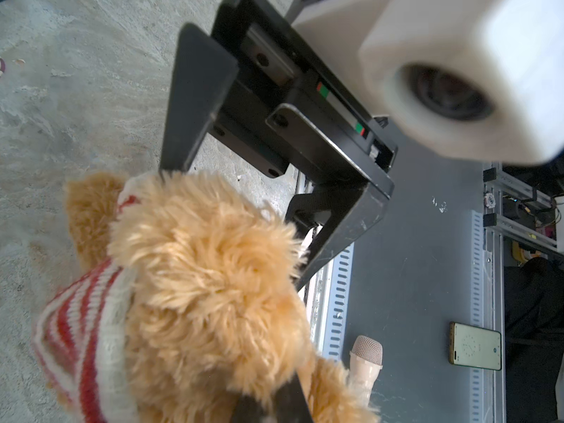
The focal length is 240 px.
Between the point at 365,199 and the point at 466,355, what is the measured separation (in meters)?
0.617

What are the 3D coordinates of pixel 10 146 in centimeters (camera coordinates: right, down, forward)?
(-32.9, -7.5, 27.3)

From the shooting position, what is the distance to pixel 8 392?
231mm

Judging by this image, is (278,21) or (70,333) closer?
(70,333)

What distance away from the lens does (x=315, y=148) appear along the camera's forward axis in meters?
0.111

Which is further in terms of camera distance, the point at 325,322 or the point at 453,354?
the point at 453,354

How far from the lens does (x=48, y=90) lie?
0.300m

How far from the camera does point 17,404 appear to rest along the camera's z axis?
23.1cm

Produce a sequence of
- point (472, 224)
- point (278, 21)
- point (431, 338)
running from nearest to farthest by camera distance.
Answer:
1. point (278, 21)
2. point (431, 338)
3. point (472, 224)

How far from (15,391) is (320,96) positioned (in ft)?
1.339

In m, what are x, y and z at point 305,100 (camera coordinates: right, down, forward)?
(0.009, -0.042, 0.099)

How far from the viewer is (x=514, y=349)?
2.033ft

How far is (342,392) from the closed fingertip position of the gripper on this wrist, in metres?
0.033

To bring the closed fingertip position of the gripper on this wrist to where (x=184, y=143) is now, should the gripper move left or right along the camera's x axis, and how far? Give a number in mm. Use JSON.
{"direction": "left", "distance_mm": 32}

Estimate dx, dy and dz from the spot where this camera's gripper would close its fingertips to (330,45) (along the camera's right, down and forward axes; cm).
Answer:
(2.4, -11.4, 0.3)

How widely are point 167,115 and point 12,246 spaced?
1.071 feet

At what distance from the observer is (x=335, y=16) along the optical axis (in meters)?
0.082

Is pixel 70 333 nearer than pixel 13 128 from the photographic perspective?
Yes

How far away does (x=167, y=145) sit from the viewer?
91 millimetres

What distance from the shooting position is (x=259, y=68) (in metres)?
0.107

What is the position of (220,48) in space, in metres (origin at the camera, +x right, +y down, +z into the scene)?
(-0.021, -0.051, 0.082)

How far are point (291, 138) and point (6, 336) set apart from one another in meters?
0.374

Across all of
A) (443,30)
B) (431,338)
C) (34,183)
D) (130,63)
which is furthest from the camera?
(431,338)

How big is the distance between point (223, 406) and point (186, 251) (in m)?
0.046

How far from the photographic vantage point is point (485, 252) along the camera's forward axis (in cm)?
60.9

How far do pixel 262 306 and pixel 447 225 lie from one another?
2.063 ft

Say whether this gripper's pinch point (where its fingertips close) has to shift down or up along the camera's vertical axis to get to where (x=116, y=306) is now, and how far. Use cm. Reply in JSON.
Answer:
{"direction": "up", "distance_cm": 3.0}
